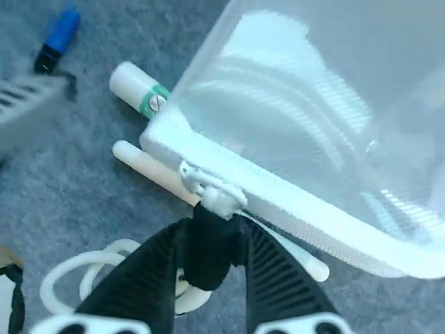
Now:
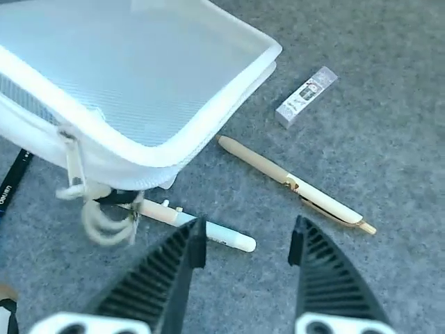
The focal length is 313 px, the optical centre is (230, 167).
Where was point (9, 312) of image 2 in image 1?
[13, 283]
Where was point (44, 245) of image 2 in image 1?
[57, 211]
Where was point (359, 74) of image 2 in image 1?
out of view
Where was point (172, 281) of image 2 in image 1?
on the gripper
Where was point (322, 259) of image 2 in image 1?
on the gripper
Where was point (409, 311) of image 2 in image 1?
out of view
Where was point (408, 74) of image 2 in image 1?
out of view
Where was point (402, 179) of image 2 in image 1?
out of view
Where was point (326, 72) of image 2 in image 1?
out of view
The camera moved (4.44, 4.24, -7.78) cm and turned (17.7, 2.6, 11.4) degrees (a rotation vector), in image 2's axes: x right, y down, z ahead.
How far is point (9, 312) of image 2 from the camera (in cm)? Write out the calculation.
Match in image 1: (13, 283)
Lens distortion: small
Without the rotation = (13, 283) rotated by (-17.7, -2.6, -11.4) degrees = (-15, 477)
Shift in y = 477 - 312 = 165 px
Pixels from centre = 477 - 167 = 310 px
Depth = (focal length * move down - pixels from centre * move ahead) / shift = (313 * 4.24 - 310 * (-7.78)) / 165 = (1327.12 - (-2411.8)) / 165 = 3738.92 / 165 = 22.7 cm
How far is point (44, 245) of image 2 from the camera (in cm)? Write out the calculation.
Match in image 1: (57, 211)
Lens distortion: small
Without the rotation = (57, 211) rotated by (-17.7, -2.6, -11.4) degrees = (40, 362)
Shift in y = 362 - 245 = 117 px
Pixels from centre = 362 - 167 = 195 px
Depth = (focal length * move down - pixels from centre * move ahead) / shift = (313 * 4.24 - 195 * (-7.78)) / 117 = (1327.12 - (-1517.1)) / 117 = 2844.22 / 117 = 24.3 cm
